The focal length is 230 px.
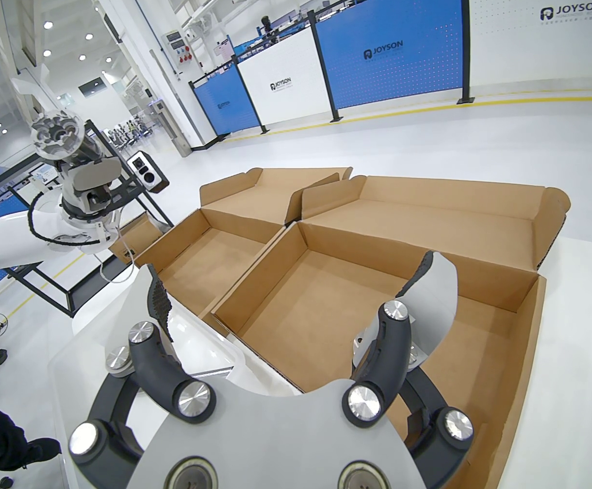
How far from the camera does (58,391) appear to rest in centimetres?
30.6

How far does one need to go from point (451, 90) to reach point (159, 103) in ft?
11.952

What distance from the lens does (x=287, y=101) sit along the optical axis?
328.6cm

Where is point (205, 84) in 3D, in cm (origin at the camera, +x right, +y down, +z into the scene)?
(-143.4, -251.2, 357.3)

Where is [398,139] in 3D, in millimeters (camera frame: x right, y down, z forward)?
(944, -965, 2108)

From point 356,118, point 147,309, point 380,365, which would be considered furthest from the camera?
point 356,118

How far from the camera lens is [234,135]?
4316mm

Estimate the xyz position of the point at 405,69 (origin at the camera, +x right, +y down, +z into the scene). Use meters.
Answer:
(1.161, -1.848, 2.360)

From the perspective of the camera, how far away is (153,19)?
8.403 feet

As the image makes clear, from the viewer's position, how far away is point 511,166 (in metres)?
1.384

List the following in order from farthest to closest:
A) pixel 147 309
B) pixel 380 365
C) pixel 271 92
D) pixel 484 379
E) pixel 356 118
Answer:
pixel 271 92
pixel 356 118
pixel 484 379
pixel 147 309
pixel 380 365

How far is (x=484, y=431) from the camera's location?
0.194 meters

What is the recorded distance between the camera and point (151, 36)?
8.621 ft

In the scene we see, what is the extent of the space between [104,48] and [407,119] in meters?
5.435

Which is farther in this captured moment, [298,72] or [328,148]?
[298,72]

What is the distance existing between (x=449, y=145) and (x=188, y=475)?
2.269m

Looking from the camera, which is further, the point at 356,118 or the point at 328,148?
the point at 356,118

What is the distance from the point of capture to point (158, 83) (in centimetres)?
295.4

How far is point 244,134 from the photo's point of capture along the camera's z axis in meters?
4.111

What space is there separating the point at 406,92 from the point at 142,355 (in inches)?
127.96

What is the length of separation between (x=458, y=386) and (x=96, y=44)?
6.446 meters

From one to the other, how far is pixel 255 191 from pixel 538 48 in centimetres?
290.6

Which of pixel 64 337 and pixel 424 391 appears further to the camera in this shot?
pixel 64 337
